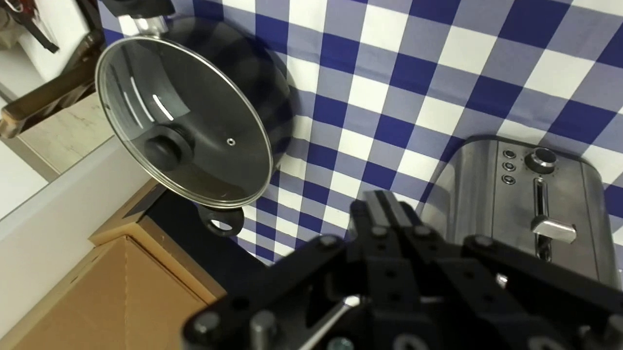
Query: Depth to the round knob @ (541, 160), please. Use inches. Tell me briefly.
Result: Looking through the camera, the round knob @ (541, 160) is about 13.9 in away.
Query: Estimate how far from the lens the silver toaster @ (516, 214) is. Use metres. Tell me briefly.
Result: In camera coordinates, the silver toaster @ (516, 214) has a depth of 0.326 m.
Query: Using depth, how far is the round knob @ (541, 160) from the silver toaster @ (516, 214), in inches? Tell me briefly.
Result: The silver toaster @ (516, 214) lies at a distance from the round knob @ (541, 160) of about 2.8 in.
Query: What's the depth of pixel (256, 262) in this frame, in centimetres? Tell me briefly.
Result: The depth of pixel (256, 262) is 115.4 cm.
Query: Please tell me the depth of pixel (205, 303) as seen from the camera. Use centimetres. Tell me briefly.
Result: The distance from the camera to pixel (205, 303) is 110.7 cm.
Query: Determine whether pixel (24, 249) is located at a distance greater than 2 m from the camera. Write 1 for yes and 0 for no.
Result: 0
